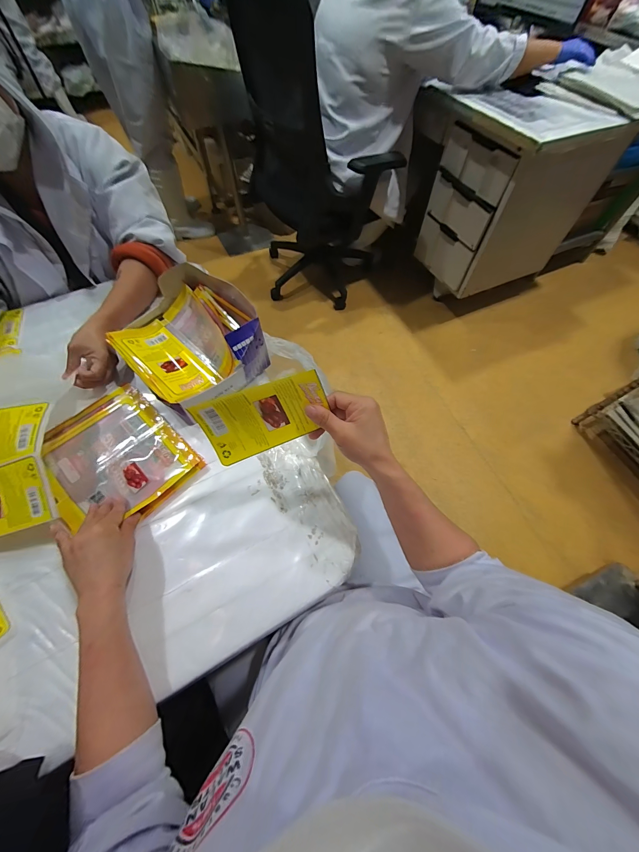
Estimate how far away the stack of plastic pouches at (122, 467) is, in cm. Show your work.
Edge pixels: (59, 516), (184, 439)
Real size ~ 22.0 cm
Size in pixels = sqrt((184 - 59)**2 + (516 - 439)**2) = 147 px
Focal length ~ 300 px
Distance = focal length * real size / size in pixels = 300 * 22.0 / 147 = 44.9 cm
